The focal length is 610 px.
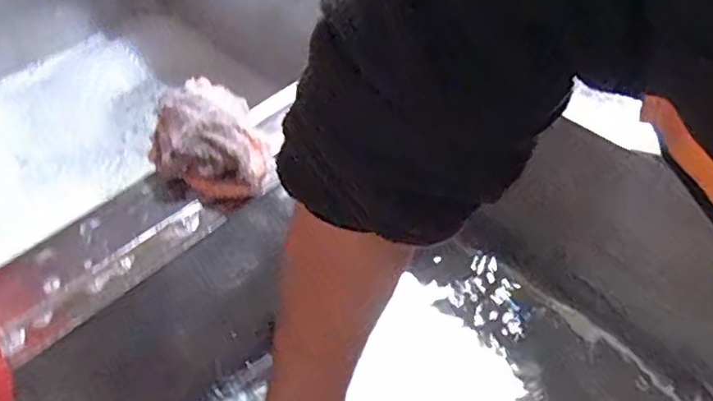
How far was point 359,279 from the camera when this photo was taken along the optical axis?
0.402 m

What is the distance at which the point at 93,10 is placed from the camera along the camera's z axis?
1096 millimetres

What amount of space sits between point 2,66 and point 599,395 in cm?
104.0

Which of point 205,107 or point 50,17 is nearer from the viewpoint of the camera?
point 205,107

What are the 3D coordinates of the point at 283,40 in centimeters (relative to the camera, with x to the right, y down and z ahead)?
(-10.8, -23.5, 90.8)

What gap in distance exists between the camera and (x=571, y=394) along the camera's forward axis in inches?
19.40

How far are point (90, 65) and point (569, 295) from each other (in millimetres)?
734

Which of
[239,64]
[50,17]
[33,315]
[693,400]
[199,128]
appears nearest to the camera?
[33,315]

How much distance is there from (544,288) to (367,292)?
0.198m

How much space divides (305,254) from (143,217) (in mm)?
119

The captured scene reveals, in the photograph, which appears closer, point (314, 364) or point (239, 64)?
point (314, 364)

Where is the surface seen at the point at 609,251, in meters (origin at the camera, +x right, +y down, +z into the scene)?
(0.215, 0.044, 0.521)

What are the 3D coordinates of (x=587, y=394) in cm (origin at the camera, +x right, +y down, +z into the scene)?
(18.6, 15.6, 49.1)

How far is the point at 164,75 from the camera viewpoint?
861mm

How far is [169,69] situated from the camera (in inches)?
34.09

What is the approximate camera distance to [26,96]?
0.828m

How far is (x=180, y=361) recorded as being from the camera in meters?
0.492

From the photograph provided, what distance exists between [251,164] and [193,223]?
0.058 meters

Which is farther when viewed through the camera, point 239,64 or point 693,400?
point 239,64

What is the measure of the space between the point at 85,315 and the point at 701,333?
1.507ft

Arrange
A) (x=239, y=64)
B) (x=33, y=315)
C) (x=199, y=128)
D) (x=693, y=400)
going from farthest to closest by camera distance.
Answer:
1. (x=239, y=64)
2. (x=693, y=400)
3. (x=199, y=128)
4. (x=33, y=315)

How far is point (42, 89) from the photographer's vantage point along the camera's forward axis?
2.775 feet

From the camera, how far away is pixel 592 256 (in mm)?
522
